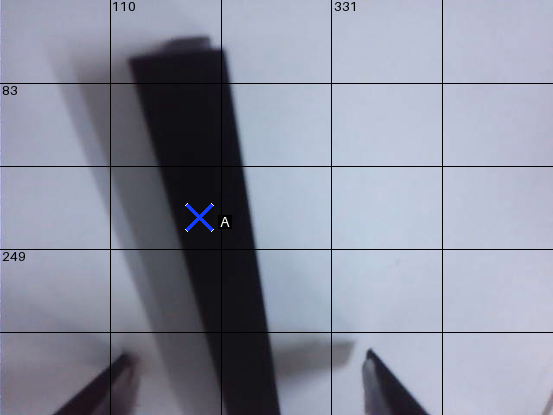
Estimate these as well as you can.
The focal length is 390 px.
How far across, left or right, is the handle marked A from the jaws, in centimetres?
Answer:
Left 0.9cm.
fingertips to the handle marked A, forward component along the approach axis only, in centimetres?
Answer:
0.8cm.
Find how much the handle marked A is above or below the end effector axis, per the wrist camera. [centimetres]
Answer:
Up 3.7cm.
